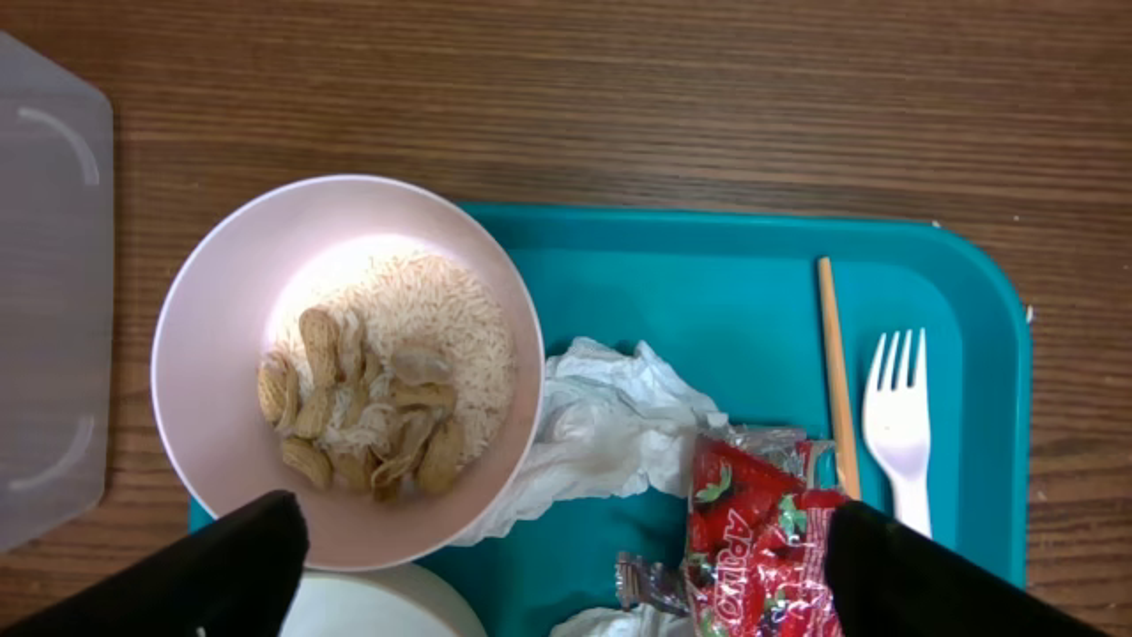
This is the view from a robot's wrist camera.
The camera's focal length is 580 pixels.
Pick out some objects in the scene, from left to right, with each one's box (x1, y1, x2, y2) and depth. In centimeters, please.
- clear plastic container: [0, 32, 113, 550], 19.2 cm
- pink bowl: [150, 175, 543, 570], 18.6 cm
- peanut: [256, 352, 290, 423], 20.1 cm
- white rice: [274, 241, 515, 465], 21.0 cm
- peanut: [276, 365, 301, 432], 20.6 cm
- peanut: [281, 437, 333, 490], 20.0 cm
- peanut: [294, 388, 336, 439], 20.3 cm
- peanut: [299, 308, 338, 388], 20.1 cm
- peanut: [331, 449, 377, 492], 20.5 cm
- peanut: [338, 310, 364, 384], 20.6 cm
- peanut: [391, 379, 456, 419], 20.0 cm
- peanut: [391, 345, 453, 386], 20.0 cm
- peanut: [416, 418, 465, 495], 19.7 cm
- teal tray: [419, 203, 1031, 637], 22.1 cm
- crumpled white tissue: [453, 338, 727, 545], 19.7 cm
- red candy wrapper: [681, 434, 845, 637], 16.9 cm
- wooden chopstick: [817, 257, 861, 501], 21.4 cm
- white plastic fork: [863, 329, 932, 538], 21.4 cm

